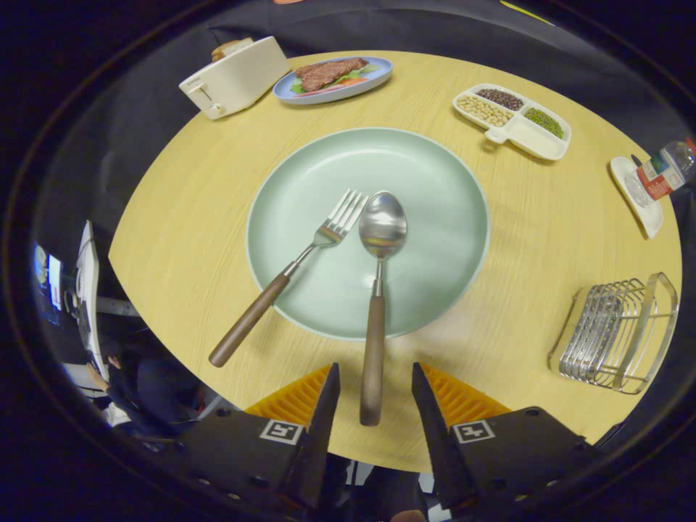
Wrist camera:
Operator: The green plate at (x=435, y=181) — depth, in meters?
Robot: Around 0.193 m.
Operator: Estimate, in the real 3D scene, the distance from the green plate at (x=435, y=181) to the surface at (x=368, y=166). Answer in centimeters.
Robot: Around 6.8 cm.
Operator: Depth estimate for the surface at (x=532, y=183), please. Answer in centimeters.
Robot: Around 17.8 cm.
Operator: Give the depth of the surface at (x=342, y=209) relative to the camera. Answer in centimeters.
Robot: Around 20.9 cm.
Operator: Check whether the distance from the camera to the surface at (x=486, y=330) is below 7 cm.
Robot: No.
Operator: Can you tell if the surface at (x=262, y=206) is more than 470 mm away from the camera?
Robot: No.
